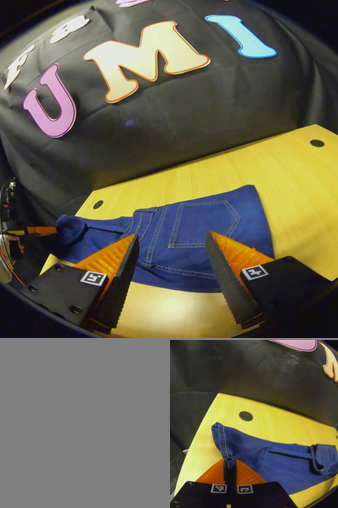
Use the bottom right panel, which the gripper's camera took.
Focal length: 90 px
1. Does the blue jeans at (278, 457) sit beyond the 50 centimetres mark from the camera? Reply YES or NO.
NO
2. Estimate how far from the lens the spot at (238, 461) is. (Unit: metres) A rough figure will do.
around 0.12 metres
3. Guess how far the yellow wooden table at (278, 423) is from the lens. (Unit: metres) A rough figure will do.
around 0.37 metres
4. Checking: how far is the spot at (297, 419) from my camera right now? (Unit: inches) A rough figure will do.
around 17 inches
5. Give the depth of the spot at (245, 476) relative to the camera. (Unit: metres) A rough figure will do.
around 0.09 metres
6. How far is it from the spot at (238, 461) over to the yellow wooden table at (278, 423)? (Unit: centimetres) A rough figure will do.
around 28 centimetres
